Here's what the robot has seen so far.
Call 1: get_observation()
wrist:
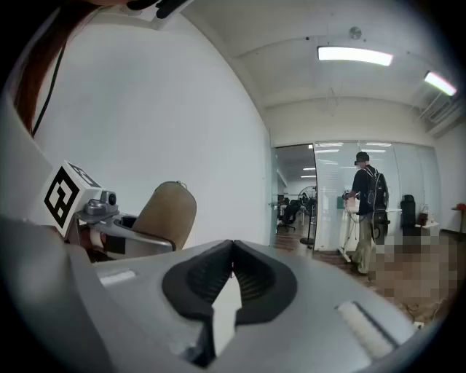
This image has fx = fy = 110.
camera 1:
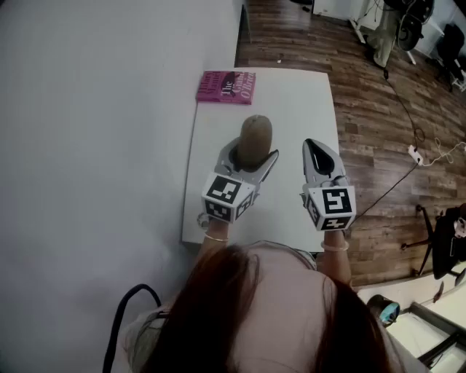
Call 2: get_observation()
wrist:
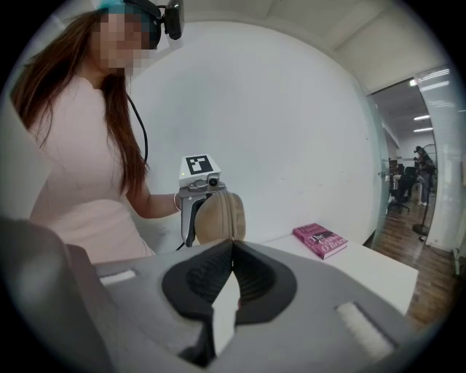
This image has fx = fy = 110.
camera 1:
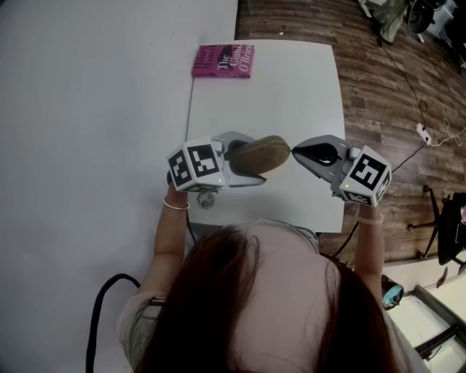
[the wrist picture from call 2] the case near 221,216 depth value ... 0.13 meters
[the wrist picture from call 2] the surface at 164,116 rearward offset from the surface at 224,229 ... 0.31 meters
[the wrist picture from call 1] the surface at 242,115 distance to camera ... 1.21 meters
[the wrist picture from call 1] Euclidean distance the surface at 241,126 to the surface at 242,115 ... 0.20 meters
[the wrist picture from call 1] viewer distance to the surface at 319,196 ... 2.14 meters
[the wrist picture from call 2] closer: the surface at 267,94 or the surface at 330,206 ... the surface at 267,94
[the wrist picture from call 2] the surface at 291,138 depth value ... 0.54 meters
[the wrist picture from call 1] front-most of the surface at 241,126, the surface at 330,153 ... the surface at 241,126
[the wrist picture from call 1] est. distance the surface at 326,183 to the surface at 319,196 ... 0.34 meters
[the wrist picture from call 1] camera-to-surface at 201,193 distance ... 0.61 meters
